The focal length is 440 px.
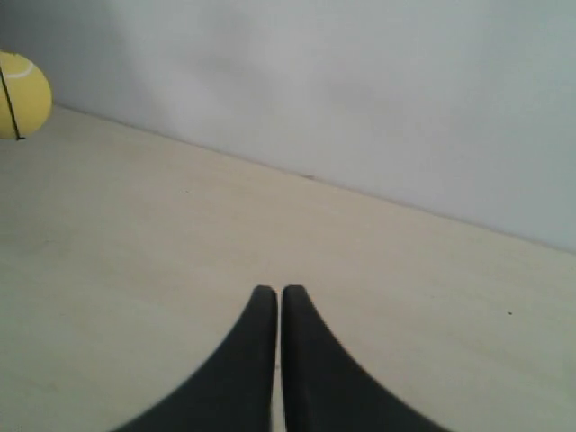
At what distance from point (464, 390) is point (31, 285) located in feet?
1.379

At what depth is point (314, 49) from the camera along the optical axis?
604mm

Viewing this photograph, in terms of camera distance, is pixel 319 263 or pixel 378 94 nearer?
pixel 319 263

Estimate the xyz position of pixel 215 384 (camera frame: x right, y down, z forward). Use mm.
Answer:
(-11, 30, 71)

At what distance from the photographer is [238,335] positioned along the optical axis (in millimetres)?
89

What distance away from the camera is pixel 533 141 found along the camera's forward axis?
553 millimetres

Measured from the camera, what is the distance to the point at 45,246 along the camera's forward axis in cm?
49.4

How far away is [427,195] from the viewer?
0.642 meters

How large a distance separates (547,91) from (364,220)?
10.63 inches

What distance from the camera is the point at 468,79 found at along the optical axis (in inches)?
21.48

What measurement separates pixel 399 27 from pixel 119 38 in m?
0.447

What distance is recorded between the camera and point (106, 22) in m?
0.718

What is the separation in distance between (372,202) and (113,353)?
0.425 m

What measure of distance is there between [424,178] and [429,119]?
88 mm

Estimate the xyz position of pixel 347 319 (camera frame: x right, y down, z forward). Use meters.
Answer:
(0.063, 0.126, 0.455)

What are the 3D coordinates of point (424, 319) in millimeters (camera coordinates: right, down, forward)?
(145, 130, 470)

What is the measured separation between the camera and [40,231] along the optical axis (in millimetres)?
515

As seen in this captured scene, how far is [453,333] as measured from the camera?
1.503ft

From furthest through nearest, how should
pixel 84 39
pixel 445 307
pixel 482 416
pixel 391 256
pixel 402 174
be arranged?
pixel 84 39, pixel 402 174, pixel 391 256, pixel 445 307, pixel 482 416

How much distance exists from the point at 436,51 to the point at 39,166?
1.848ft

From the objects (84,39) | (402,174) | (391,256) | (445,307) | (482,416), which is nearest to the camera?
(482,416)

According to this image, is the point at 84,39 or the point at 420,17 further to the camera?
the point at 84,39

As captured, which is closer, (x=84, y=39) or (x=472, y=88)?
(x=472, y=88)
